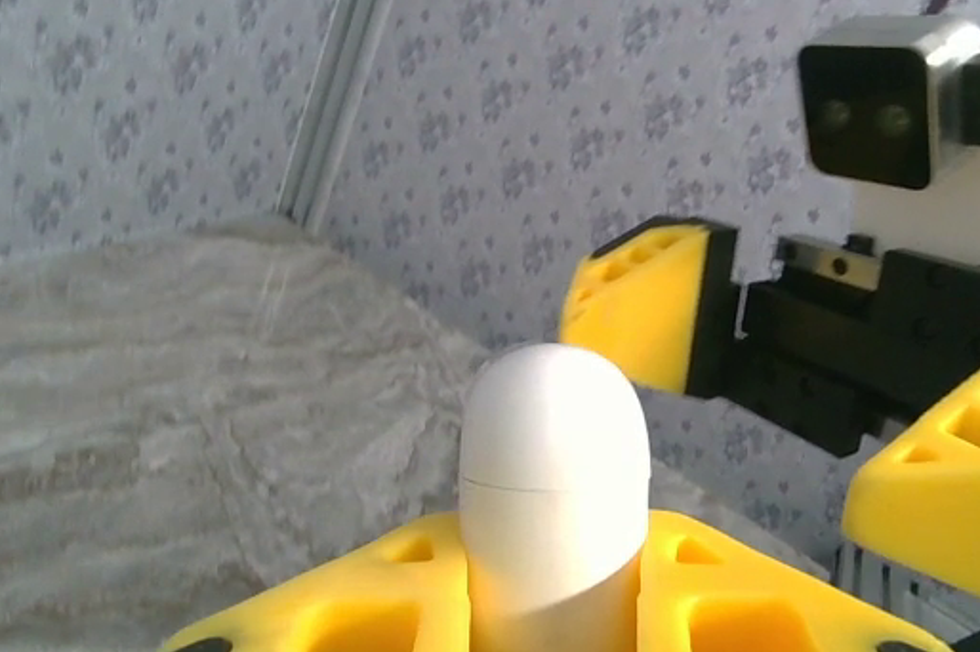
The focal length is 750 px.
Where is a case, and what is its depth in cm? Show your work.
Location: (553, 454)
Edge pixels: (462, 537), (645, 537)
Apparent size = 645 - 462 = 183 px
Actual size ≈ 1.8 cm
Depth = focal length · actual size / apparent size = 750 · 1.8 / 183 = 7.4 cm
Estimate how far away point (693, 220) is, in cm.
25.0
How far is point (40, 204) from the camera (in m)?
0.64
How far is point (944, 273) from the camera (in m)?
0.20
